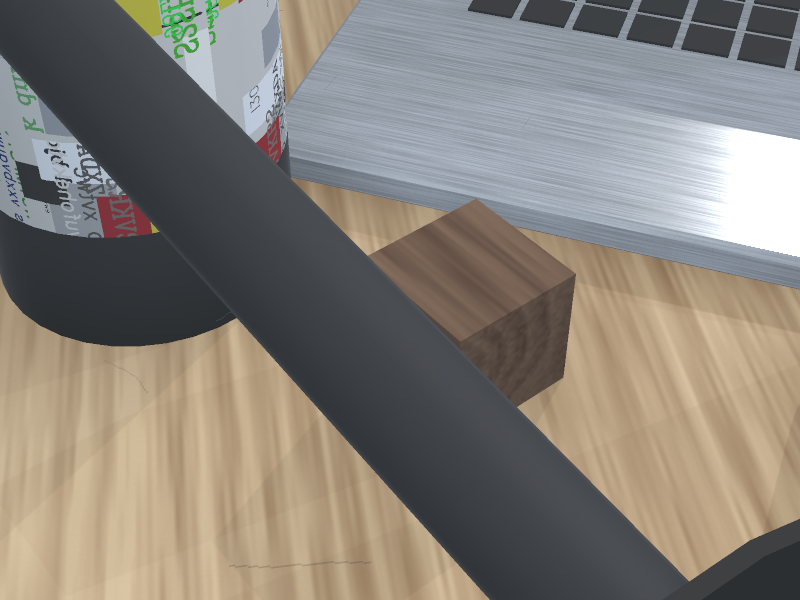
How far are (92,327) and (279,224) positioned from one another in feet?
0.57

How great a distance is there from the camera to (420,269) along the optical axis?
1.095 feet

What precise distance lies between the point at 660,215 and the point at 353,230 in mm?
92

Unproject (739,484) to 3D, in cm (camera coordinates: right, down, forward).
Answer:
(8.5, 4.6, 33.2)

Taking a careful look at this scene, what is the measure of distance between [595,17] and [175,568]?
0.831 feet

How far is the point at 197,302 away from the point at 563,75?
0.15 metres

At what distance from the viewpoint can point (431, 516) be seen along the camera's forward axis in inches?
7.41

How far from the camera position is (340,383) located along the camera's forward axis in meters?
0.20

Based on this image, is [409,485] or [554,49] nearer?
[409,485]

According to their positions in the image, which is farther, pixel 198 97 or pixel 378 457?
pixel 198 97

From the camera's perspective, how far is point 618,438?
34.3cm

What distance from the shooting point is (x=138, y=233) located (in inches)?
13.39

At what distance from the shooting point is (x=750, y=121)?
0.42m

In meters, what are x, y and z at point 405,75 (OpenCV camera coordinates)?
(0.002, -0.075, 0.442)

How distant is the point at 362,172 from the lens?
408mm

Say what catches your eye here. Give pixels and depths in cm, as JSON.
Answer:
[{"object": "cube", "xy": [489, 295], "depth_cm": 32.7}]

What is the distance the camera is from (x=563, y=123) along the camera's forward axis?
0.42 metres

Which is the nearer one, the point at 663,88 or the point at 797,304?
the point at 797,304
